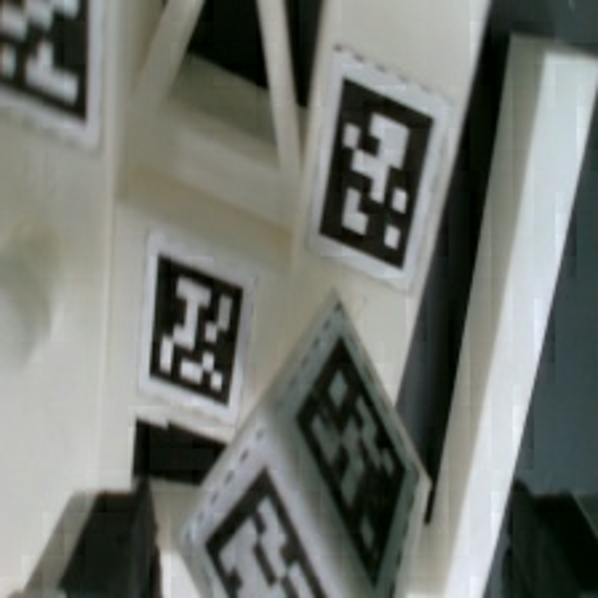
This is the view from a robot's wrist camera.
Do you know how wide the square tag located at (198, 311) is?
About 2.9 centimetres

